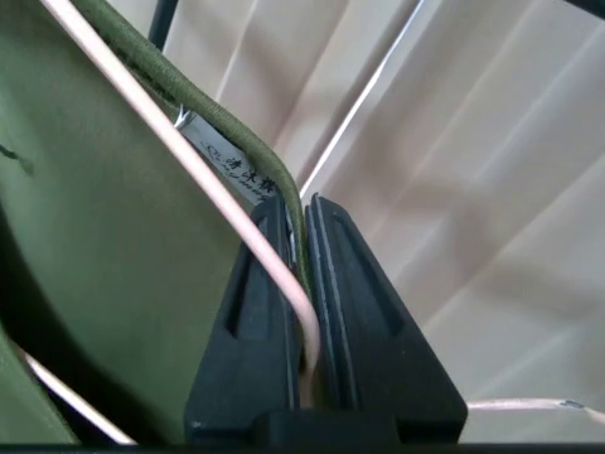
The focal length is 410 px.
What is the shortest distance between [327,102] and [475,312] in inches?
12.04

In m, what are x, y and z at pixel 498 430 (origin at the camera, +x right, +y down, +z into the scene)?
(0.253, 0.264, 0.548)

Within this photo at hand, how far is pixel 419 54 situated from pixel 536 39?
0.103 m

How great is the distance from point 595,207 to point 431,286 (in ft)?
0.605

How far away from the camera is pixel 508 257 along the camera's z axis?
0.461m

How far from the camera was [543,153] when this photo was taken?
1.335 feet

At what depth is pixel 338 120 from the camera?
1.631 ft

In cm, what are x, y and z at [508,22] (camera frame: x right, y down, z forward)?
(18.8, -18.8, 38.9)

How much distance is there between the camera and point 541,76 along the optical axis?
387mm

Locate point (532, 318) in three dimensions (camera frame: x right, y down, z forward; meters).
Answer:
(0.253, 0.101, 0.473)

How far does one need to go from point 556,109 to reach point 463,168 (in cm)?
9.6

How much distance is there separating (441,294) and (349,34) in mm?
321

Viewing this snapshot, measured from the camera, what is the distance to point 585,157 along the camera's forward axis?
0.393 metres

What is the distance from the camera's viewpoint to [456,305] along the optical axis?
50.9cm

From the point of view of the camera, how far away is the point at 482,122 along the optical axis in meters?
0.426

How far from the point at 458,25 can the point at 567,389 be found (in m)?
0.412

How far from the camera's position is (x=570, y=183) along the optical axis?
0.408 meters

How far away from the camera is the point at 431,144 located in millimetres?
460
